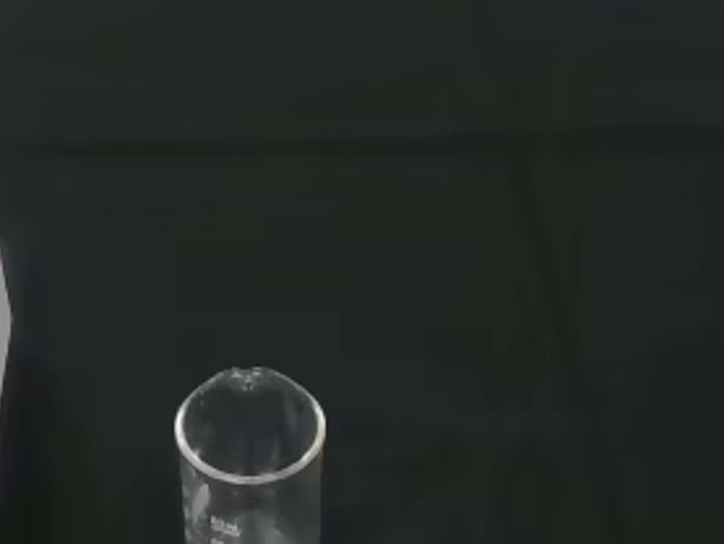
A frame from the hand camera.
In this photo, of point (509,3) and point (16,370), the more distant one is point (509,3).
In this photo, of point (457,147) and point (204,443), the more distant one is point (457,147).
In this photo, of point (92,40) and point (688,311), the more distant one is point (92,40).
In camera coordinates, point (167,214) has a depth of 29.6 in.
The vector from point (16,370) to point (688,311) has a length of 11.7 in.
